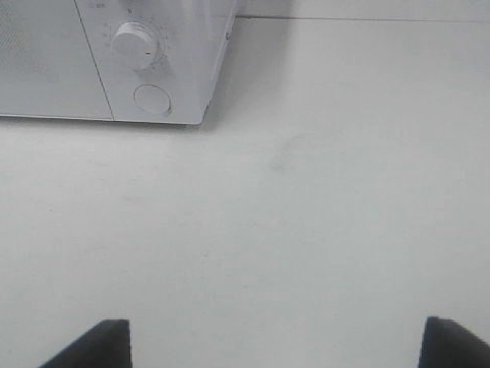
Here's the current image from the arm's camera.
Prompt: Which sideways direction should the gripper take to stay clear of the round button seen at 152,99?
Response: right

Prompt: In which horizontal direction in the image should the gripper be moved to increase its clearance from the microwave seen at 98,60?
Response: right

Prompt: If the gripper has to avoid the microwave seen at 98,60, which way should it move vertically in the image, up or down?
Response: down

